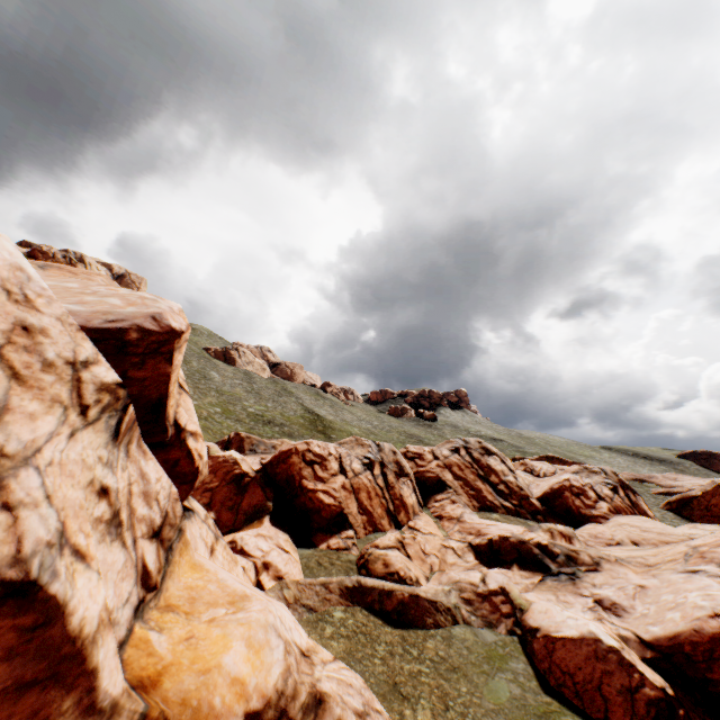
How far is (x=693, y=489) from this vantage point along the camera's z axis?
4872cm

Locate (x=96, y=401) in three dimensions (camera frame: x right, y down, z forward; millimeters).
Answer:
(-5782, 900, 7891)

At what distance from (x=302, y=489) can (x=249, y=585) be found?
16.0 metres

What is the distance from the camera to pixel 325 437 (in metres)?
55.8

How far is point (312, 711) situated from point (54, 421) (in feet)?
27.9

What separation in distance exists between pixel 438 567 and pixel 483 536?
18.6 ft

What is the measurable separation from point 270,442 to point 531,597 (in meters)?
28.1

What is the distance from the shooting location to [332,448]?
32594mm

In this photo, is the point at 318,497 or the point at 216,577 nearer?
the point at 216,577

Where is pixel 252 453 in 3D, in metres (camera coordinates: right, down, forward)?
(-11.13, 9.73, 37.28)

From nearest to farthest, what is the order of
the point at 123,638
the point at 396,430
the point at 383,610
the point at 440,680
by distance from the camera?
the point at 123,638 < the point at 440,680 < the point at 383,610 < the point at 396,430

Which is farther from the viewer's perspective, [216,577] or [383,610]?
[383,610]

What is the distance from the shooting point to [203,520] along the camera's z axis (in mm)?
17172

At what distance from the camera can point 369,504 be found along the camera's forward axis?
29875 mm

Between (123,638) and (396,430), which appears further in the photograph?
(396,430)

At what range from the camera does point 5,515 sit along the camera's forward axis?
5.40 meters

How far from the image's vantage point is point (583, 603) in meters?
20.6

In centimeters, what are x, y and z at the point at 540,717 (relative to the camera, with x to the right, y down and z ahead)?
(732, 1447, 1459)

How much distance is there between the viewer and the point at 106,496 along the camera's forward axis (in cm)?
805

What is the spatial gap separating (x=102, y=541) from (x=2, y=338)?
4.52 m

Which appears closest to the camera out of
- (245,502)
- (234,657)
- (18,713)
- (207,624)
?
(18,713)

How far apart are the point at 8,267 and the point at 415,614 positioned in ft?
72.3

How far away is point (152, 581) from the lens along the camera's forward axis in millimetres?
8953
